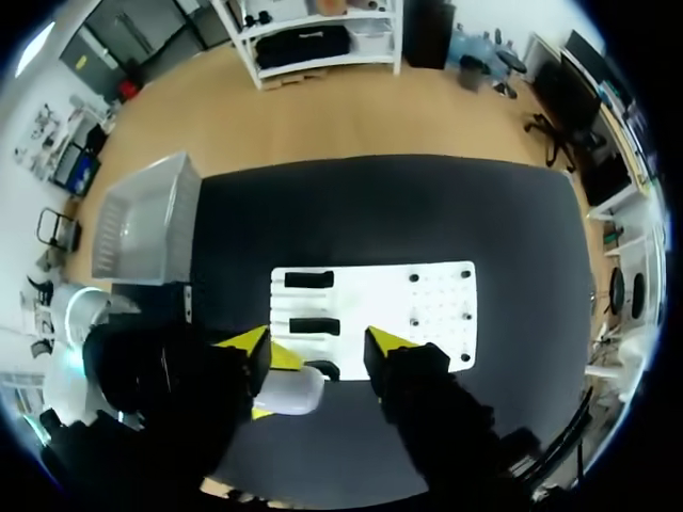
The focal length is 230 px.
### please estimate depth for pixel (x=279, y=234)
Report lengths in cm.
The depth of pixel (x=279, y=234) is 34.3 cm.

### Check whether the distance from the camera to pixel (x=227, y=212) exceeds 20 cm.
Yes

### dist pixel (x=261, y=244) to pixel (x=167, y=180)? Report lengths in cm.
Straight-line distance, pixel (x=261, y=244) to pixel (x=167, y=180): 29.0 cm.

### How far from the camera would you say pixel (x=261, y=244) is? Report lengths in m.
The distance from the camera to pixel (x=261, y=244) is 0.343 m.

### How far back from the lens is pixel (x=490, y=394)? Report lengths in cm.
The range from the camera to pixel (x=490, y=394) is 23.0 cm.

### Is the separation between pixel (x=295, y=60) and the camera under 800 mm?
No

